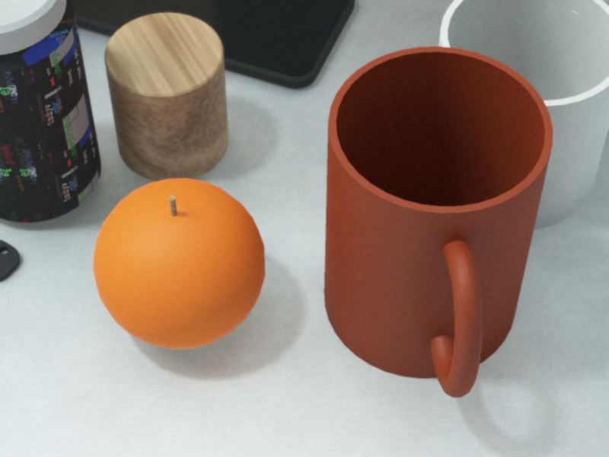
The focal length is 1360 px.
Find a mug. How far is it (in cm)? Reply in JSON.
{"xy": [412, 250], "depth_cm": 50.1}
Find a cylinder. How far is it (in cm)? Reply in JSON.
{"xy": [168, 96], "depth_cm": 58.8}
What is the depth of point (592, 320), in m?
0.587
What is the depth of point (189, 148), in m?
0.618
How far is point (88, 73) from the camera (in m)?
0.678
